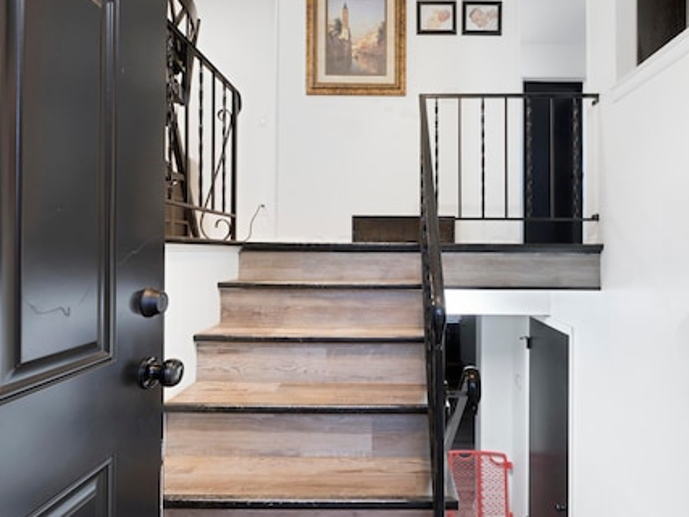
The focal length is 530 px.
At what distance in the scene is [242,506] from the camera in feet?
5.41

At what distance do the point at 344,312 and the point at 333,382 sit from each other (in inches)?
15.5

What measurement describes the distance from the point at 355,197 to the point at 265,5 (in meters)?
2.02

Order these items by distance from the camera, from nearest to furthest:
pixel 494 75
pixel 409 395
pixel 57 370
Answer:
pixel 57 370 → pixel 409 395 → pixel 494 75

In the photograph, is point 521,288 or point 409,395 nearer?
point 409,395

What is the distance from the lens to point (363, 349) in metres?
2.23

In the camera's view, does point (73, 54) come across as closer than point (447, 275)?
Yes

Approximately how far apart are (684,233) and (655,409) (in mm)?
700

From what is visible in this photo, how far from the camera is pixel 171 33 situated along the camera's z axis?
2.39 m

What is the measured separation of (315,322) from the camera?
8.30ft

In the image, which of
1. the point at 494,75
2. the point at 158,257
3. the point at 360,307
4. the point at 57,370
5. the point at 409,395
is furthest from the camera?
the point at 494,75

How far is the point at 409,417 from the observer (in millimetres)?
1887

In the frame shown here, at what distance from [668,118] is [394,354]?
1.41 metres

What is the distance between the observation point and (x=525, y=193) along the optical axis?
15.1ft

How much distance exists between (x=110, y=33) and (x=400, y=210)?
3.41 m

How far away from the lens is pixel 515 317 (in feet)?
14.8

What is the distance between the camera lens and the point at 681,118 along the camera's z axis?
1.74m

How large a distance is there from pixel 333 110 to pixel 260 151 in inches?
34.3

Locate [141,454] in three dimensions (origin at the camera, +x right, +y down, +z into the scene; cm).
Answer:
(-35, 34, 98)

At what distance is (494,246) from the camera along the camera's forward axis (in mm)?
2685

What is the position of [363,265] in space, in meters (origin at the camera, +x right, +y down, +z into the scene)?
(0.11, 0.04, 2.83)

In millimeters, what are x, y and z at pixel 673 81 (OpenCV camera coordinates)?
(1207, -648, 1811)
